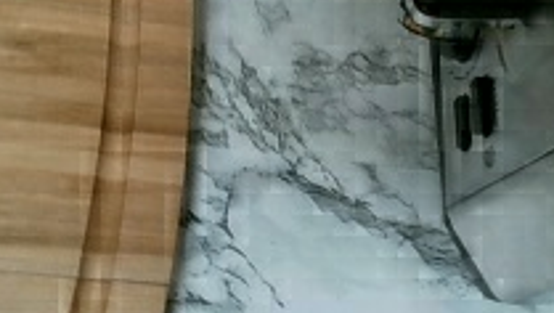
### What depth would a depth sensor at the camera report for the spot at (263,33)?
11.0 in

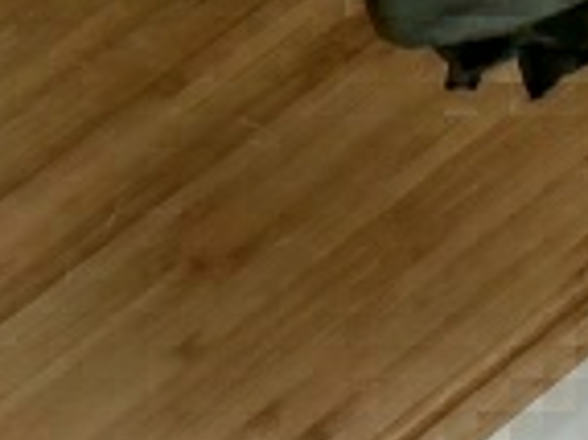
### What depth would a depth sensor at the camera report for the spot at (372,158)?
17.8 in

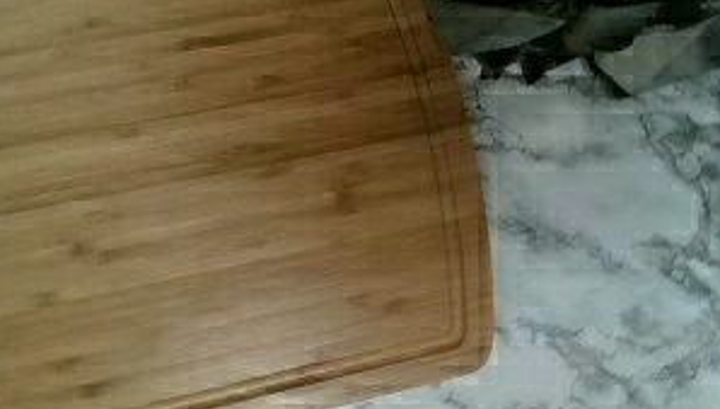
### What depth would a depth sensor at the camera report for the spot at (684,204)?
17.6 in

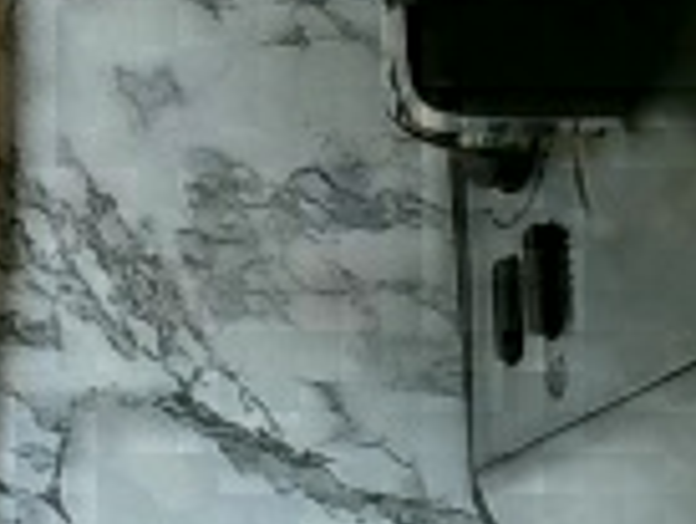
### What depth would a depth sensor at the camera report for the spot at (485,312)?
9.7 in

